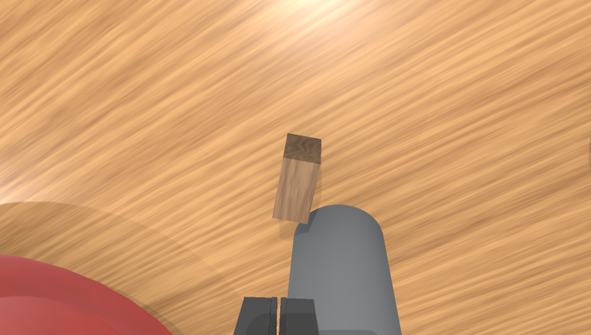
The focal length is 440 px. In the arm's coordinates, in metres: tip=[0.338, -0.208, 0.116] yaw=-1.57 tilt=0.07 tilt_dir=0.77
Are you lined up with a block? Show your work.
Block: pixel (297, 179)
Spot straight below the gripper: (296, 170)
Gap right in the image ≈ 0.001 m
Gap up in the image ≈ -0.005 m
Image right, in the arm's axes = (cos(yaw), sin(yaw)) = (cos(-1.57), sin(-1.57)) = (0.001, -1.000)
Image up, in the arm's axes = (-sin(yaw), cos(yaw)) = (1.000, 0.001)
Move = gap right × image right + gap up × image up = 0.001 × (0.001, -1.000) + (-0.005) × (1.000, 0.001) = (-0.005, -0.001) m
New position = tip + move = (0.338, -0.208) + (-0.005, -0.001) = (0.333, -0.209) m
Distance to move = √((-0.005)² + (-0.001)²) = 0.005 m
Lined up (within 0.02 m)? 0.005 < 0.02, so yes
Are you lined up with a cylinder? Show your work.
Cylinder: pixel (344, 272)
Spot straight below the gripper: (296, 170)
Gap right in the image ≈ 0.024 m
Gap up in the image ≈ -0.034 m
Image right, in the arm's axes = (cos(yaw), sin(yaw)) = (cos(-1.57), sin(-1.57)) = (0.001, -1.000)
Image up, in the arm's axes = (-sin(yaw), cos(yaw)) = (1.000, 0.001)
Move = gap right × image right + gap up × image up = 0.024 × (0.001, -1.000) + (-0.034) × (1.000, 0.001) = (-0.034, -0.024) m
New position = tip + move = (0.338, -0.208) + (-0.034, -0.024) = (0.304, -0.232) m
Distance to move = √((-0.034)² + (-0.024)²) = 0.042 m
Lined up (within 0.02 m)? 0.042 ≥ 0.02, so no
